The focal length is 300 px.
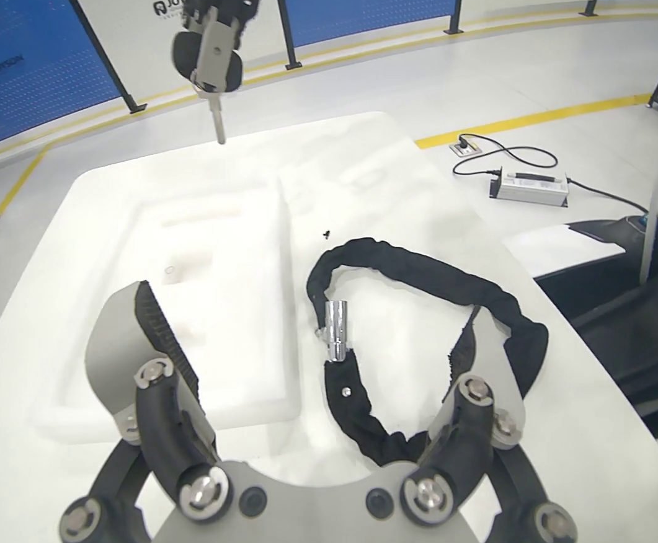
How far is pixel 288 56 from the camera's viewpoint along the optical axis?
259.0 centimetres

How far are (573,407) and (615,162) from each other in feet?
5.671

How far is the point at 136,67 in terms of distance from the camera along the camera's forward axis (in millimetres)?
2374

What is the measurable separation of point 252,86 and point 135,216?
2659 millimetres

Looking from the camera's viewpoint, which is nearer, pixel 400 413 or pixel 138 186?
pixel 400 413

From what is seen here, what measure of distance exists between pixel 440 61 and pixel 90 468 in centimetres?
299.1

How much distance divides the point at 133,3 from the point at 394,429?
3.158m

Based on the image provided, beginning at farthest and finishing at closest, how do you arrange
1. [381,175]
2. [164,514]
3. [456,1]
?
[456,1] > [381,175] > [164,514]

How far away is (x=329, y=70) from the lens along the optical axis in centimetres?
252.8

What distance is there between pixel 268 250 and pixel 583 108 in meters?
2.248

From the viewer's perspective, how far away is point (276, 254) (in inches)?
11.80

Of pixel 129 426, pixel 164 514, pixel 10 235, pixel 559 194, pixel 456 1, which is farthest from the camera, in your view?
pixel 456 1

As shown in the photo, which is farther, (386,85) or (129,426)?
(386,85)

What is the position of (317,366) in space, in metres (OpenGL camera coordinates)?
(-0.010, -0.082, -0.253)

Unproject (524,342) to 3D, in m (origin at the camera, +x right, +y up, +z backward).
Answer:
(0.157, -0.056, -0.234)

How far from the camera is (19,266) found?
1.373 m

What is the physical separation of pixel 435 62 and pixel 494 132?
112.5cm

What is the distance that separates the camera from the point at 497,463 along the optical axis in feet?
0.254

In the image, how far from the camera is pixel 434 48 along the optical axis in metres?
2.568

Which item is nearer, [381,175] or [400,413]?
[400,413]

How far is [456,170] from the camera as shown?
145.8cm

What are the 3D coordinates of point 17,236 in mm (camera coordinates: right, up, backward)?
(-1789, 212, -1563)

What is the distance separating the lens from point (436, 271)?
283 millimetres
